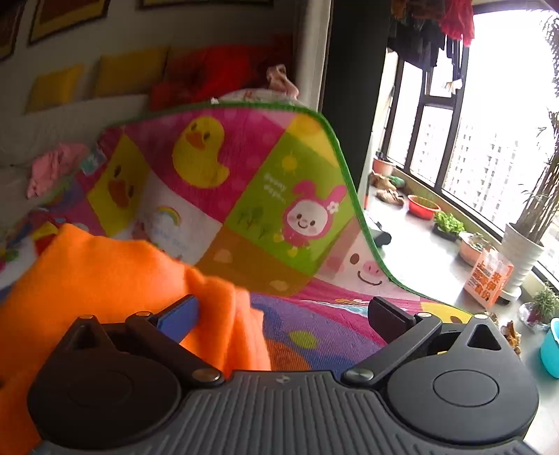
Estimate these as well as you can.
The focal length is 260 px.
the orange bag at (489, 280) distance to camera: 1.08 metres
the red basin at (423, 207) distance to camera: 2.11 metres
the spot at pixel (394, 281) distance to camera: 0.46 metres
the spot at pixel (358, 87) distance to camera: 0.86 metres
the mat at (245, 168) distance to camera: 0.42 metres
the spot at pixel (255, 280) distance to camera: 0.46 metres
